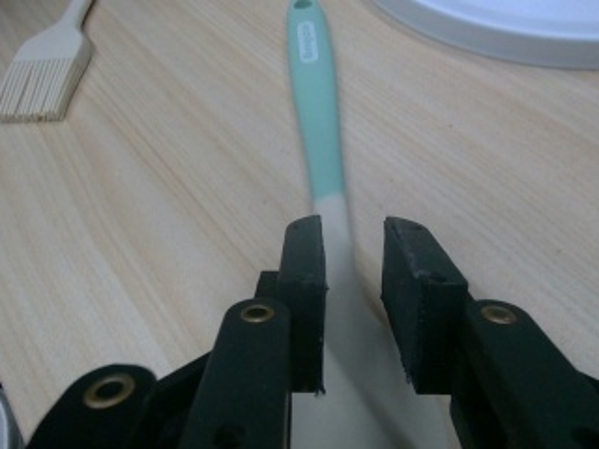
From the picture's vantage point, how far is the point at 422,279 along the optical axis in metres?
0.07

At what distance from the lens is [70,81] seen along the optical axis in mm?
179

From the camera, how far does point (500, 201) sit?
12.6 centimetres

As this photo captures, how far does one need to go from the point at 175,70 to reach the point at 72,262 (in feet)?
0.30

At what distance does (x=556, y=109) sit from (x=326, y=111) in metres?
0.08

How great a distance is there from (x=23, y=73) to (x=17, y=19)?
57 mm

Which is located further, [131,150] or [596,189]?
[131,150]

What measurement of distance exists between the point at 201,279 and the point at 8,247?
75mm

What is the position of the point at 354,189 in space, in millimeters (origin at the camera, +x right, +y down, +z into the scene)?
(19, -12, 136)

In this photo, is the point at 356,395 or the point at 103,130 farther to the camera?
the point at 103,130

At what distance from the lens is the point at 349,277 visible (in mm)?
107

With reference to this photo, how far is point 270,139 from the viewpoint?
0.15 meters

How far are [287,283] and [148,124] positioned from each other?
0.394 ft

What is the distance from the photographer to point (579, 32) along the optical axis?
5.38 inches

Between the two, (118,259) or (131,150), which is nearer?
(118,259)

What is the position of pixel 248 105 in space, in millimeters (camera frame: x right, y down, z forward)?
(-20, -47, 161)

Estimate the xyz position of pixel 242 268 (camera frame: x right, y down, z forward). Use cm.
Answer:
(-1.8, 1.4, 13.0)

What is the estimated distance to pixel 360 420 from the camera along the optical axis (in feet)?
0.34

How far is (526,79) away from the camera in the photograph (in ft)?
0.48

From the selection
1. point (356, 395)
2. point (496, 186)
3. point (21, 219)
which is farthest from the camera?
point (21, 219)

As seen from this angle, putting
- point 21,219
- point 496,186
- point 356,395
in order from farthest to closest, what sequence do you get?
point 21,219 → point 496,186 → point 356,395

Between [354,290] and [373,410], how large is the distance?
0.03 meters

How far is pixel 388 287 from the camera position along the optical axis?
0.300ft
